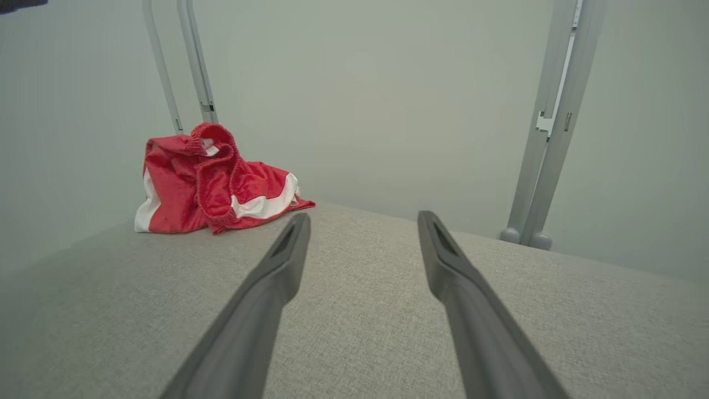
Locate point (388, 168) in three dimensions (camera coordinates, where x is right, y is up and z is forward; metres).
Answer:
(0.090, 0.080, 0.723)

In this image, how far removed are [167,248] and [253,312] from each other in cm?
37.8

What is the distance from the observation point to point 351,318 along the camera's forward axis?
245 mm

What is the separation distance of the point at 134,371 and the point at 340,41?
70.1 cm

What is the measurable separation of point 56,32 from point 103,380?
809 millimetres

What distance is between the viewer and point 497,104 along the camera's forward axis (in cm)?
55.1

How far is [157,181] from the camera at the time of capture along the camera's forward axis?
0.404 metres

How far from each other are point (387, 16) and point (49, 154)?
0.850m

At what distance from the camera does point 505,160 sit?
0.582m

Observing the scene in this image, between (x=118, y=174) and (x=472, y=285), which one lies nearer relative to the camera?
(x=472, y=285)

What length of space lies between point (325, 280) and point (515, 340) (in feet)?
0.816

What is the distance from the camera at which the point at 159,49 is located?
795 millimetres

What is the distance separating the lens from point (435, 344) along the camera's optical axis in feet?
0.717

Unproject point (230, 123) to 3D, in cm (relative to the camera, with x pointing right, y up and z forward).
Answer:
(-43.5, 26.2, 94.9)

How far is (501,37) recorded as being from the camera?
506mm

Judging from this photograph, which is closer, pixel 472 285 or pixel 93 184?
pixel 472 285

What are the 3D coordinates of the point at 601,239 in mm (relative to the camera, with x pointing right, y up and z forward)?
(518, -85, 553)

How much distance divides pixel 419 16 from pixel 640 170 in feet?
1.701

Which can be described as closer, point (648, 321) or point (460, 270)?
point (460, 270)

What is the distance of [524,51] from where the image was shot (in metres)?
0.497

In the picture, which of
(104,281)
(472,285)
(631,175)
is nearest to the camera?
(472,285)

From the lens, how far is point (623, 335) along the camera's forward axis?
219 millimetres

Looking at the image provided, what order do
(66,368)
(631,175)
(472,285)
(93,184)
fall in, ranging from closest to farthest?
(472,285), (66,368), (631,175), (93,184)
